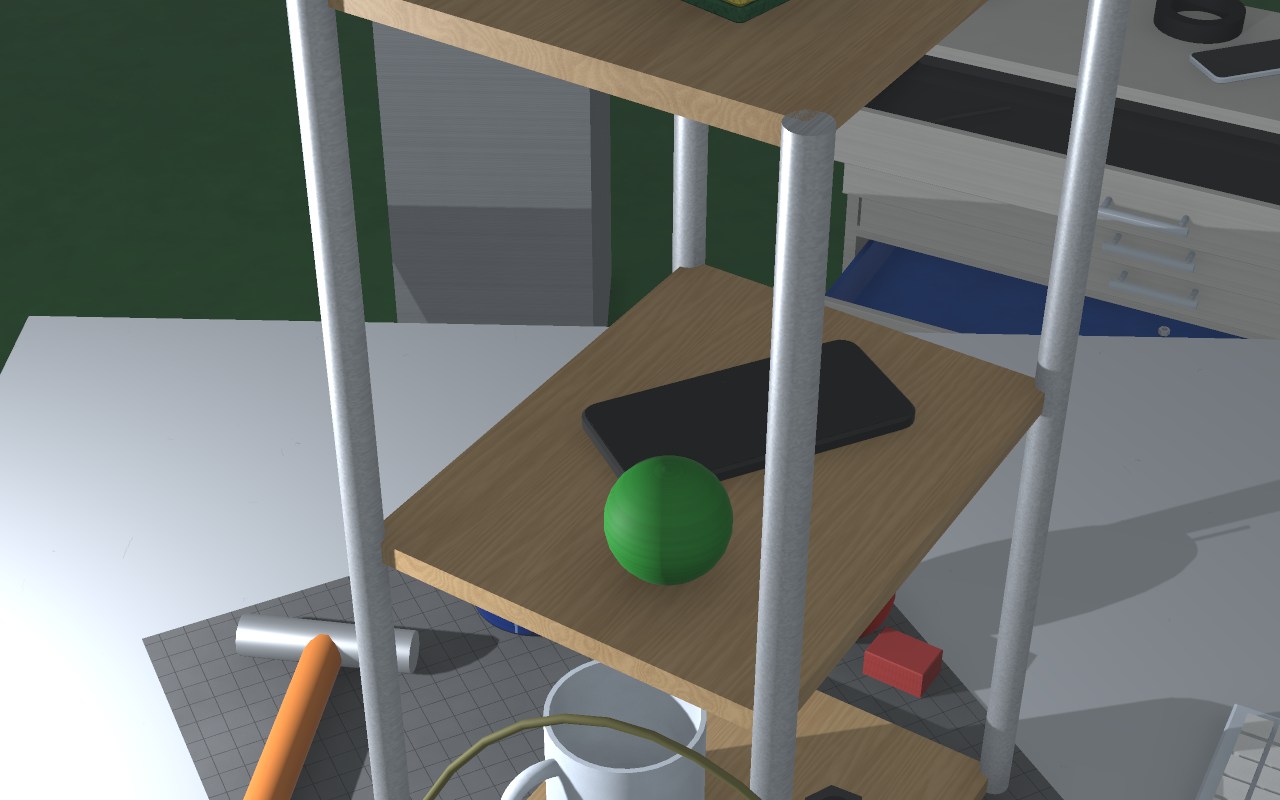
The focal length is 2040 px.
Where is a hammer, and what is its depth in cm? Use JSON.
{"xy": [305, 687], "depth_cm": 122.2}
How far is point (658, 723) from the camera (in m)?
1.160
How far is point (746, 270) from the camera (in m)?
2.996
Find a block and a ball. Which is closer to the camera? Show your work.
Block: pixel (902, 661), depth: about 124.9 cm
Ball: pixel (668, 520), depth: about 86.5 cm
Comparison: 86.5 < 124.9
Answer: ball
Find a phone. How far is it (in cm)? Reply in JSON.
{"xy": [737, 414], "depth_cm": 98.9}
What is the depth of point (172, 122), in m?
3.355
